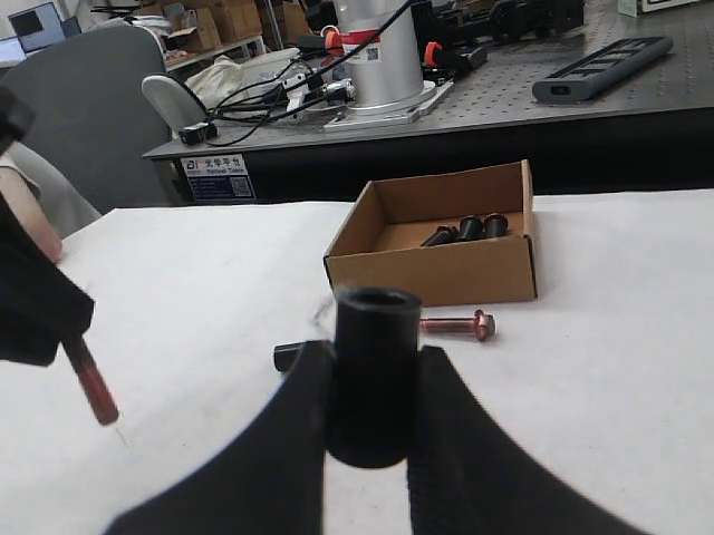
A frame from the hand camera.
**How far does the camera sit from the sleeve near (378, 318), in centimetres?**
10.5 cm

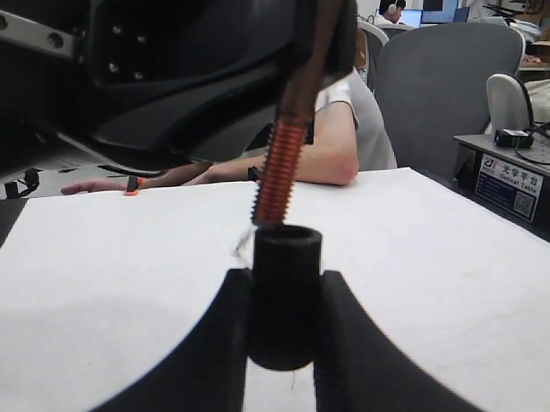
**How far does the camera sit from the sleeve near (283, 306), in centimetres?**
10.1 cm

